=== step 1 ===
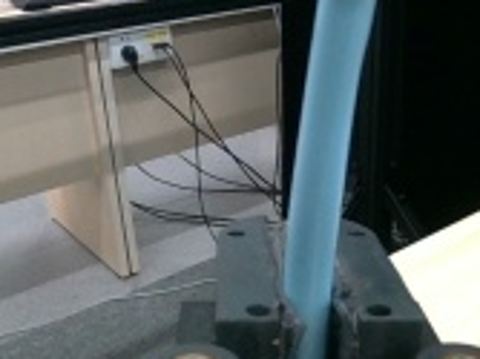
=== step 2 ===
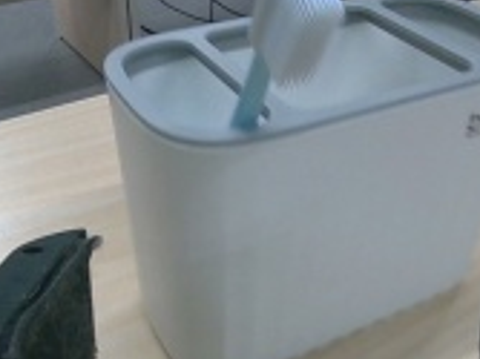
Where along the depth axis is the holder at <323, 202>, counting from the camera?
0.20 m
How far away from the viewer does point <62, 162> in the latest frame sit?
0.37 m
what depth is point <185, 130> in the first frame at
1.81 m
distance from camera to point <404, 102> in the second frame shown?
0.19 m
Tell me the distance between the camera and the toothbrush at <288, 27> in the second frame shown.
0.16 m
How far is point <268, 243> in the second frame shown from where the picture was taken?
0.19 m
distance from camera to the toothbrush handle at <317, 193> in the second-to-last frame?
0.08 m
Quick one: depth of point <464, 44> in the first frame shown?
1.25 m
